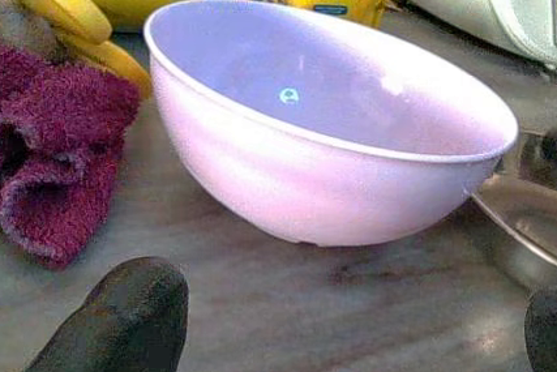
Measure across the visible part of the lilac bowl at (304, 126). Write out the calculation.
Physical span: about 10.9 cm
Endpoints: (153, 78), (481, 183)
Span in the image = sqrt((481 - 153)^2 + (183 - 78)^2) = 344 px
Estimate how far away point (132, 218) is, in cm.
19.3
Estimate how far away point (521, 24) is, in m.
0.51
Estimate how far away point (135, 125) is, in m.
0.24
